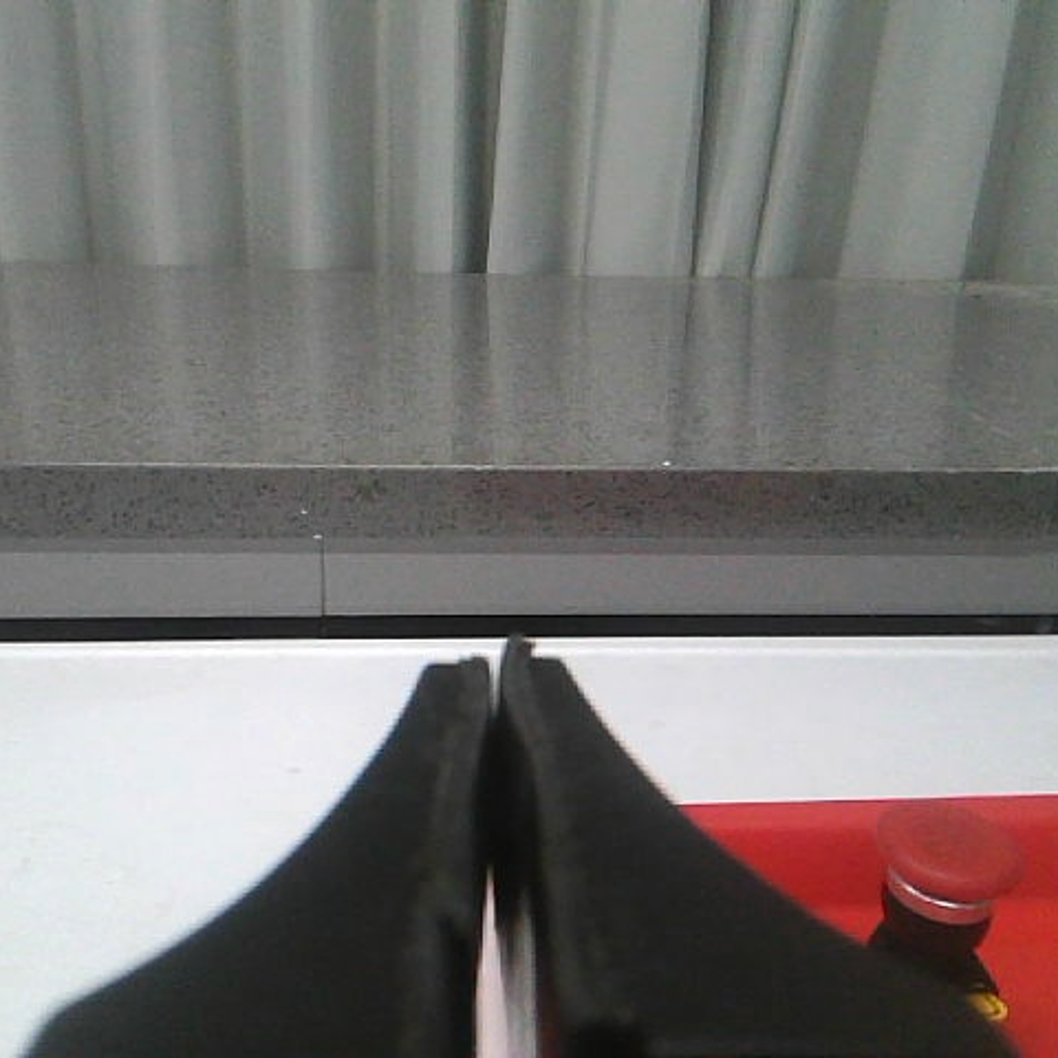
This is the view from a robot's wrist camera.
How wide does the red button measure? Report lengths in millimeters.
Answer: 36 millimetres
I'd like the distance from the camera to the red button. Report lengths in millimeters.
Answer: 301 millimetres
